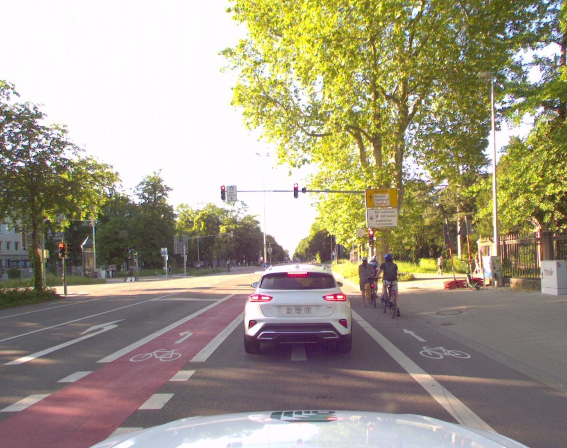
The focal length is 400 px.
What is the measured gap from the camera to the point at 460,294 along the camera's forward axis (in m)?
14.0

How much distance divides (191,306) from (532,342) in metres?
10.6

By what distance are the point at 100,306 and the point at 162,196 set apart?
54984 millimetres

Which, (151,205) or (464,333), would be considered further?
(151,205)

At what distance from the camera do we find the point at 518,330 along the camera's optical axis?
7629 mm

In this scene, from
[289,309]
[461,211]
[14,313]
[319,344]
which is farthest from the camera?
[461,211]

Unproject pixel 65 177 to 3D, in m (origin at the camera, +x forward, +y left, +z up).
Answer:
(23.64, 12.46, 2.55)

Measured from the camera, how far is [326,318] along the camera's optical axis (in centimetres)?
608

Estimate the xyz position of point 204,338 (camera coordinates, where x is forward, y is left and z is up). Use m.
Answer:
(7.94, 1.59, -2.31)

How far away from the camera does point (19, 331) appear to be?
9.57m

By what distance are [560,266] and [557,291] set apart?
29.2 inches

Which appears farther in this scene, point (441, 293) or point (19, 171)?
point (19, 171)

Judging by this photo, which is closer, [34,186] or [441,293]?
[441,293]

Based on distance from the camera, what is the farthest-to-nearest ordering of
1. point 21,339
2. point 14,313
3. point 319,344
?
1. point 14,313
2. point 21,339
3. point 319,344

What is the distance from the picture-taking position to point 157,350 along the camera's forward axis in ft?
22.9

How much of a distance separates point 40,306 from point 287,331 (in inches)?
609

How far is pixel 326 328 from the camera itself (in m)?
6.09

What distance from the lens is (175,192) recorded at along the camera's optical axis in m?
68.7

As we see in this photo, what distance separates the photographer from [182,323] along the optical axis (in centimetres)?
1008

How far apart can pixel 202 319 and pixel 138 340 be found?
2676mm

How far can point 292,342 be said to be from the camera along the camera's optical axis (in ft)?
20.1

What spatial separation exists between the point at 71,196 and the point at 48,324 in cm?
1382

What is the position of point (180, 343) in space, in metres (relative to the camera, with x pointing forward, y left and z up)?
(7.48, 1.96, -2.27)
